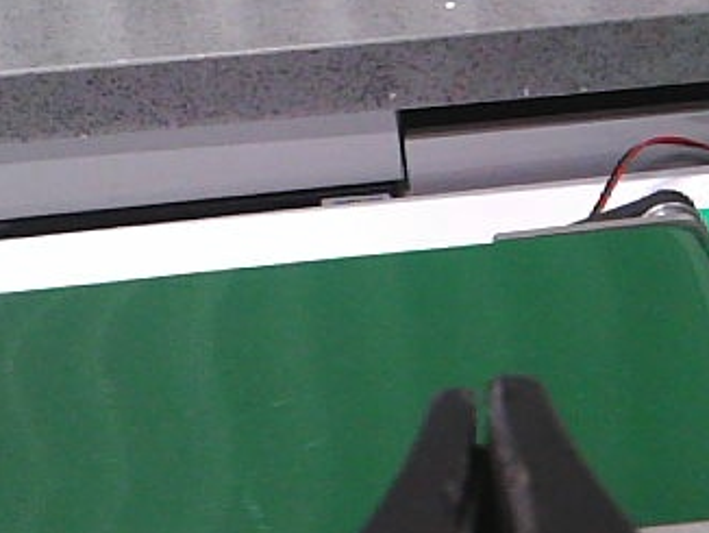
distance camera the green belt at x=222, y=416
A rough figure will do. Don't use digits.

thirty-two centimetres

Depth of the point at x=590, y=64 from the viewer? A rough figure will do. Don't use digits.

fifty-two centimetres

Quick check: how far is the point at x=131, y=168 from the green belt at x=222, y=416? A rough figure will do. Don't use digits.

thirty centimetres

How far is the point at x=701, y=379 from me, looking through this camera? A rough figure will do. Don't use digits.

thirty centimetres

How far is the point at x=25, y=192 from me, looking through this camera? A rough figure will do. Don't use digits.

sixty centimetres

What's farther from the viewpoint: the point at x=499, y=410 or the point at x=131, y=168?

the point at x=131, y=168

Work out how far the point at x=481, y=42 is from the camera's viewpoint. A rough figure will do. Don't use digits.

fifty-two centimetres

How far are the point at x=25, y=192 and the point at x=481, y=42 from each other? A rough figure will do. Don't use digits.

twenty-six centimetres

